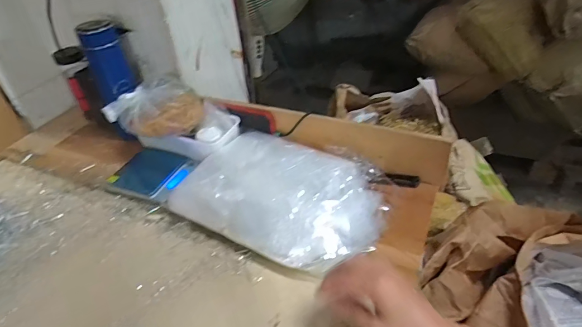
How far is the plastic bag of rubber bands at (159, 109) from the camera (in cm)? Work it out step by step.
Edge pixels: (101, 110), (204, 100)
Actual size ≈ 17.3 cm
Apparent size = √((204 − 101)² + (110 − 100)²) = 103 px
Focal length ≈ 380 px
Depth = focal length × actual size ÷ apparent size = 380 × 17.3 ÷ 103 = 63.8 cm
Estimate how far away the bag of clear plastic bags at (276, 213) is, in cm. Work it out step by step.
Edge pixels: (190, 173), (380, 235)
Actual size ≈ 30.1 cm
Apparent size = √((380 − 190)² + (235 − 173)²) = 200 px
Depth = focal length × actual size ÷ apparent size = 380 × 30.1 ÷ 200 = 57.2 cm
